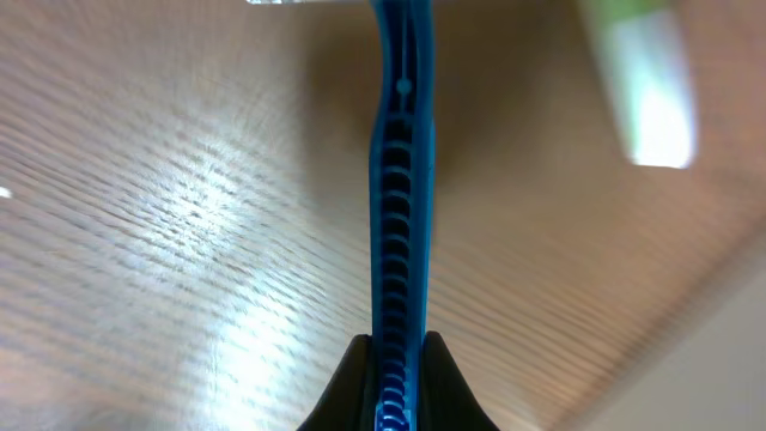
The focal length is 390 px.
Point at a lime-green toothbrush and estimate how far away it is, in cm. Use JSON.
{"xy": [631, 24], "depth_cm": 11.4}
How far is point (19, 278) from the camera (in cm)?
12.0
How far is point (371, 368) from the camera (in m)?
0.086
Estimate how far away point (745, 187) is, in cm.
14.2
